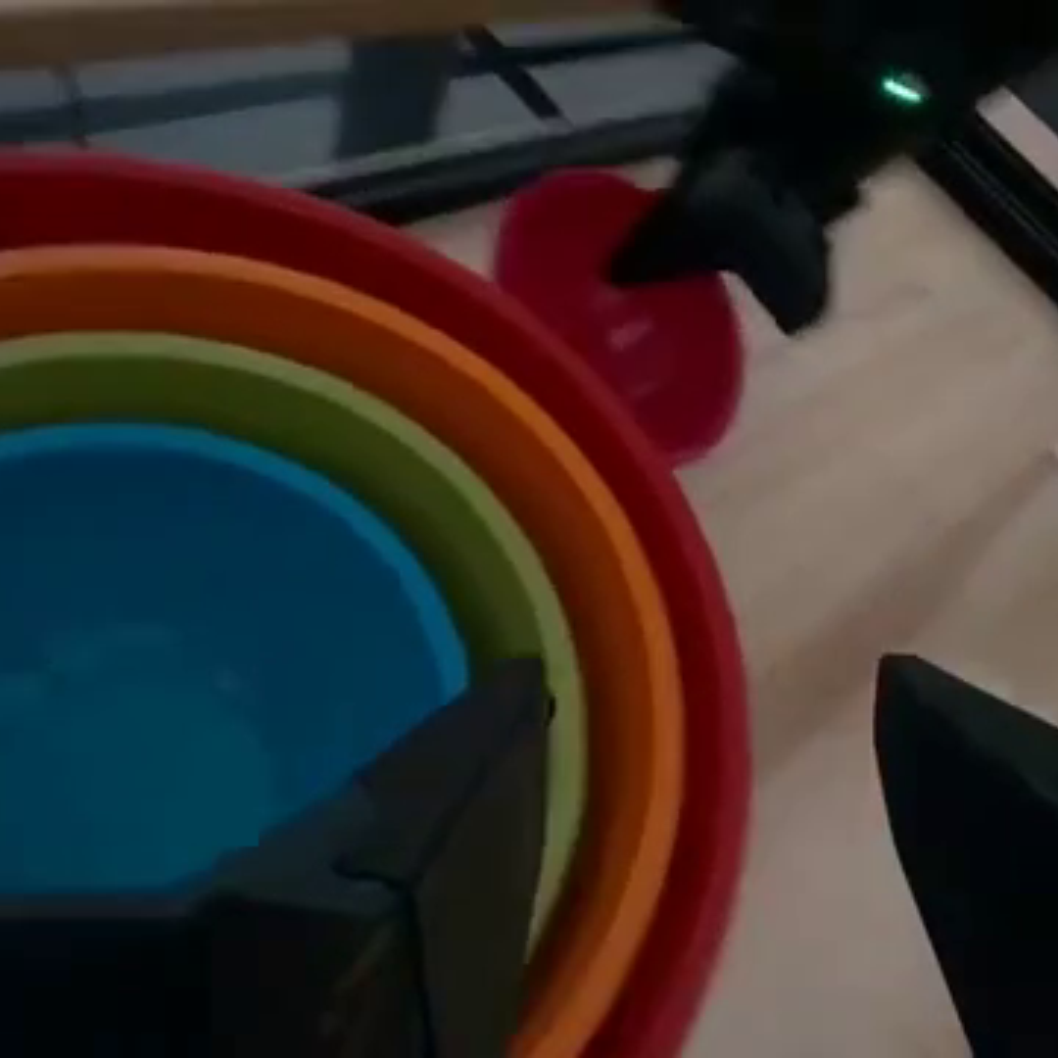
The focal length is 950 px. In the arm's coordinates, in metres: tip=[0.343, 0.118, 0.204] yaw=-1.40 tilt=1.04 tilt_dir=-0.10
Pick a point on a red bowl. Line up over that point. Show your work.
Red bowl: pixel (650, 333)
Going straight down, the gripper lands at: (376, 1016)
Gap right in the image ≈ 0.062 m
Gap up in the image ≈ 0.253 m
Image right, in the arm's axes = (cos(yaw), sin(yaw)) = (cos(-1.40), sin(-1.40)) = (0.170, -0.985)
Image up, in the arm's axes = (-sin(yaw), cos(yaw)) = (0.985, 0.170)
Move = gap right × image right + gap up × image up = 0.062 × (0.170, -0.985) + 0.253 × (0.985, 0.170) = (0.260, -0.018) m
Target = tip + move = (0.343, 0.118) + (0.260, -0.018) = (0.603, 0.100) m
Length of the move = √(0.260² + (-0.018)²) = 0.261 m
Already lined up (within 0.02 m)? 0.261 ≥ 0.02, so no
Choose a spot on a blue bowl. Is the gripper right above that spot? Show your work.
Blue bowl: pixel (89, 642)
Going straight down, the gripper lands at: (376, 1016)
Gap right in the image ≈ -0.092 m
Gap up in the image ≈ 0.070 m
Image right, in the arm's axes = (cos(yaw), sin(yaw)) = (cos(-1.40), sin(-1.40)) = (0.170, -0.985)
Image up, in the arm's axes = (-sin(yaw), cos(yaw)) = (0.985, 0.170)
Move = gap right × image right + gap up × image up = -0.092 × (0.170, -0.985) + 0.070 × (0.985, 0.170) = (0.053, 0.103) m
Target = tip + move = (0.343, 0.118) + (0.053, 0.103) = (0.396, 0.221) m
Length of the move = √(0.053² + 0.103²) = 0.116 m
Lined up (within 0.02 m)? 0.116 ≥ 0.02, so no
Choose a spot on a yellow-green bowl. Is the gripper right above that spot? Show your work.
Yellow-green bowl: pixel (42, 380)
Going straight down, the gripper lands at: (376, 1016)
Gap right in the image ≈ -0.117 m
Gap up in the image ≈ 0.118 m
Image right, in the arm's axes = (cos(yaw), sin(yaw)) = (cos(-1.40), sin(-1.40)) = (0.170, -0.985)
Image up, in the arm's axes = (-sin(yaw), cos(yaw)) = (0.985, 0.170)
Move = gap right × image right + gap up × image up = -0.117 × (0.170, -0.985) + 0.118 × (0.985, 0.170) = (0.096, 0.135) m
Target = tip + move = (0.343, 0.118) + (0.096, 0.135) = (0.439, 0.253) m
Length of the move = √(0.096² + 0.135²) = 0.166 m
Lined up (within 0.02 m)? 0.166 ≥ 0.02, so no
